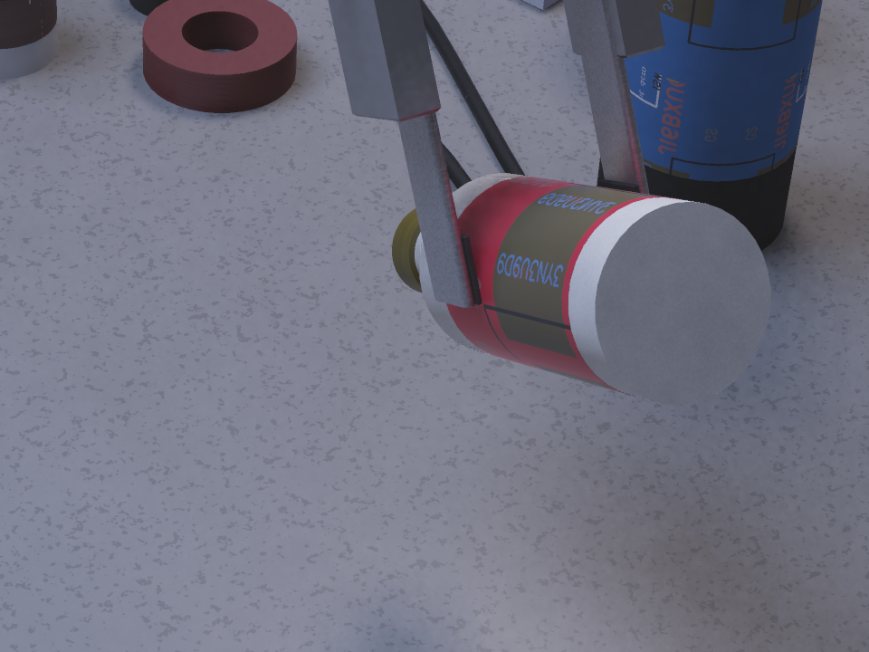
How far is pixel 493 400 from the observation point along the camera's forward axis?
99.0cm

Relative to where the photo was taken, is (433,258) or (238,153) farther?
(238,153)

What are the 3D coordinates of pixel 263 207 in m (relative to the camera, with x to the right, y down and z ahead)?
(-0.067, -0.047, 1.073)

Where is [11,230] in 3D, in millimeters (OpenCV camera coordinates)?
(-164, -37, 1052)

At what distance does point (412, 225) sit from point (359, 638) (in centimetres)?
13.7

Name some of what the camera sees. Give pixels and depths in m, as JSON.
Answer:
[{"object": "bottle", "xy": [603, 285], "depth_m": 0.739}]

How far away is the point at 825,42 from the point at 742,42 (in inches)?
8.06

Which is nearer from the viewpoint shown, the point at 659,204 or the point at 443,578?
the point at 659,204

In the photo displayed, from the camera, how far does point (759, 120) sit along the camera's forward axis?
3.357 feet

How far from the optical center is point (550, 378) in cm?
100.2

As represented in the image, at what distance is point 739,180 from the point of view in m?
1.04

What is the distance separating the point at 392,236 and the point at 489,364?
84 mm

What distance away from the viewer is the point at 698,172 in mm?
1034

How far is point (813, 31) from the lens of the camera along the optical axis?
3.341 ft

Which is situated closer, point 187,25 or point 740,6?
point 740,6

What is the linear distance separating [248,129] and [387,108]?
341 millimetres

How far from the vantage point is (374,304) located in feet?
3.38

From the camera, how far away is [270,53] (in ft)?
3.69
